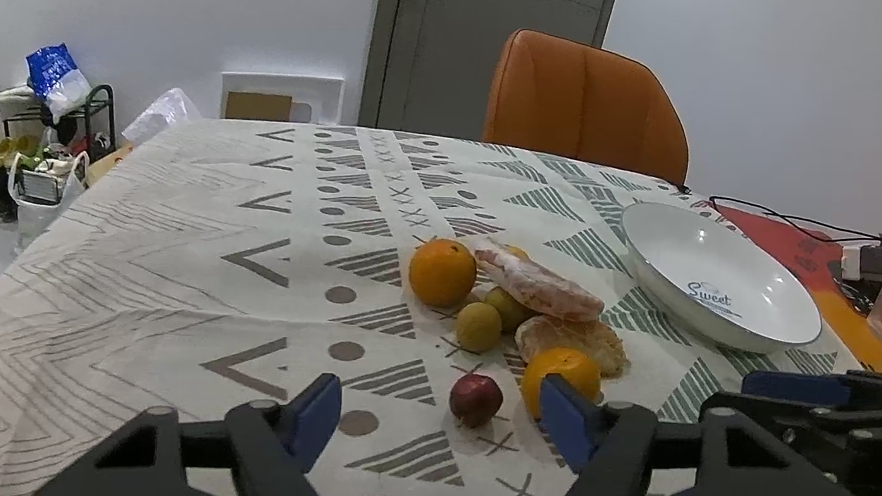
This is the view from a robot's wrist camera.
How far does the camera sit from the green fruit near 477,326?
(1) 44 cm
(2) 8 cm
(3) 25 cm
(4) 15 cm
3
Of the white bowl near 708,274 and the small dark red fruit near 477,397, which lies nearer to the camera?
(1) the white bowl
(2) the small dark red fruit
2
